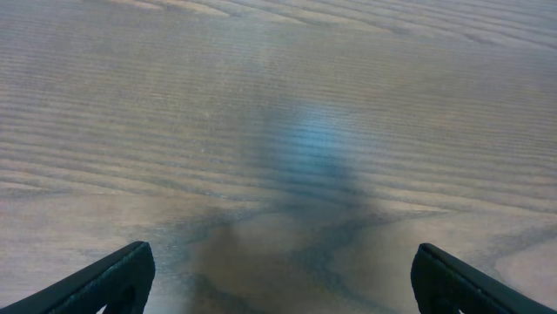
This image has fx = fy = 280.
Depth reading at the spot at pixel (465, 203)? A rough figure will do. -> About 0.20 metres
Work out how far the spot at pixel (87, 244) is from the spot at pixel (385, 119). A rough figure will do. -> About 0.22 metres
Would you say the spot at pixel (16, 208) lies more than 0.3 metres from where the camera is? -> No
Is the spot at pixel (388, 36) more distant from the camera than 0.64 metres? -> No
